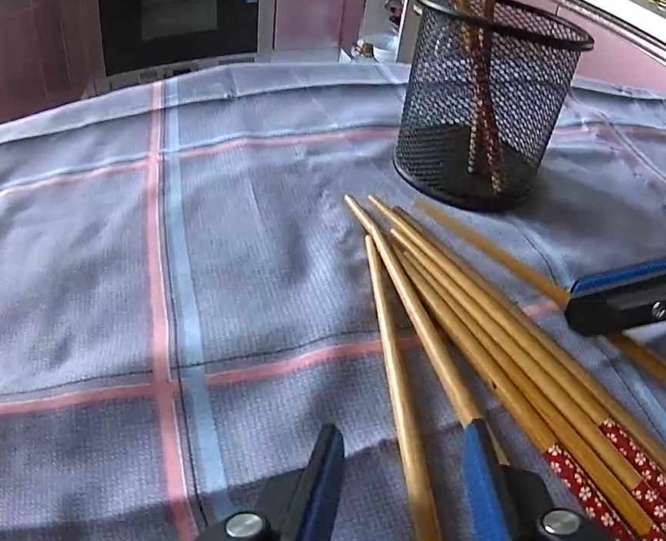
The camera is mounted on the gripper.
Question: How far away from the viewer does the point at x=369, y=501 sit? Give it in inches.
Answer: 5.0 in

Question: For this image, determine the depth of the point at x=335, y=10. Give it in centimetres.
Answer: 212.5 cm

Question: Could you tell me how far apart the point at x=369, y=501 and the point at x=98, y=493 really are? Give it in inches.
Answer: 3.3 in

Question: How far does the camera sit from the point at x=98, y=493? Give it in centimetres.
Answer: 12.0 cm

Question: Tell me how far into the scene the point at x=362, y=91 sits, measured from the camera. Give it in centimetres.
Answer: 32.2 cm

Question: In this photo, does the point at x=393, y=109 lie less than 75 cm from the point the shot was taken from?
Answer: Yes

